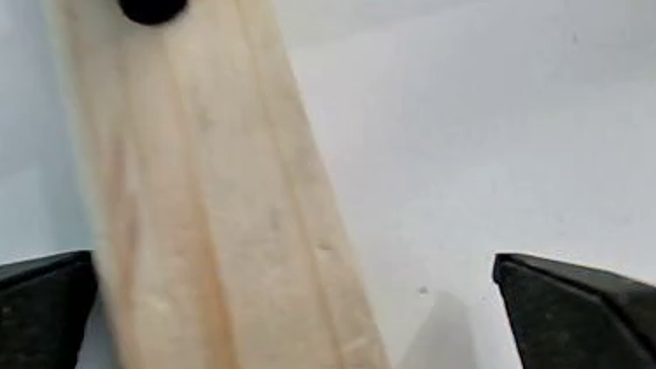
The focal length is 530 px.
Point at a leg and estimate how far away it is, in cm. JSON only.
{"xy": [228, 298], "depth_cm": 8.1}
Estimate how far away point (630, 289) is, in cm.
6.9
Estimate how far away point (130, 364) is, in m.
0.079
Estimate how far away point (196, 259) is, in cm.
8.2
